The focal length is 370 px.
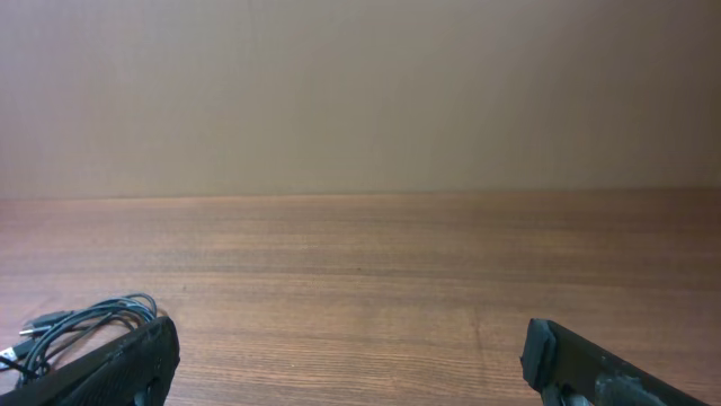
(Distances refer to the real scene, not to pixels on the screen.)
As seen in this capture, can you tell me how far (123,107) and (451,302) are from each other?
61.3 cm

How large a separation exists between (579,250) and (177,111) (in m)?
0.63

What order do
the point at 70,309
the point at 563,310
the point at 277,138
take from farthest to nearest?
1. the point at 277,138
2. the point at 70,309
3. the point at 563,310

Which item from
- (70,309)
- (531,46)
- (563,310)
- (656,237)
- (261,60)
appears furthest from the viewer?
(261,60)

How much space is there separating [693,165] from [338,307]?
0.60 meters

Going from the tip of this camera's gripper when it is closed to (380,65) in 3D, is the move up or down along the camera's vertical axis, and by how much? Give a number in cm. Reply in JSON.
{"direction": "up", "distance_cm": 23.8}

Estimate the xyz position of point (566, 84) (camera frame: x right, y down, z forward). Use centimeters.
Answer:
(30.7, -17.3, 53.2)

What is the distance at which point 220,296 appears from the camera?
408 millimetres

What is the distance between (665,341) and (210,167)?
65.4 centimetres

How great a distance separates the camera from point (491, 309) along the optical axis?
361 millimetres

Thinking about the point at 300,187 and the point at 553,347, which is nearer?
the point at 553,347

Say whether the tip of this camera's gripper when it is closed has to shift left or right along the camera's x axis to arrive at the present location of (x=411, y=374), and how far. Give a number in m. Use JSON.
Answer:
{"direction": "right", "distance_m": 0.045}

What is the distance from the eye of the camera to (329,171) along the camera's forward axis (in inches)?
24.92

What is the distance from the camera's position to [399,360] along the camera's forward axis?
0.31 metres

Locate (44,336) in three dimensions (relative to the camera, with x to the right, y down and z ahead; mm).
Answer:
(-296, 127, 343)

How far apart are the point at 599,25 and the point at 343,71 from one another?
0.36m

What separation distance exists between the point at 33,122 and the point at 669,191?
3.557 ft

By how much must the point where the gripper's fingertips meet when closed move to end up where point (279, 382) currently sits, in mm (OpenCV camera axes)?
(-63, 115, 206)

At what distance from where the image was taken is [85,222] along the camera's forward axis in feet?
1.99

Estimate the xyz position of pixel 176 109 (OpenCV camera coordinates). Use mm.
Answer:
(-303, -155, 611)

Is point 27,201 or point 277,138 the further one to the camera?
point 27,201

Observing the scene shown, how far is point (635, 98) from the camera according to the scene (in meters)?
0.53

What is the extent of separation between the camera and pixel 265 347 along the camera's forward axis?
33.6 centimetres

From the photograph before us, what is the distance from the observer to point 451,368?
303mm

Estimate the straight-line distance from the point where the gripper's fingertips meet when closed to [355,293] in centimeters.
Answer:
30.9

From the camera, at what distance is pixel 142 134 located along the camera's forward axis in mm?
638

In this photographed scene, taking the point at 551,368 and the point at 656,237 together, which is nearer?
the point at 551,368
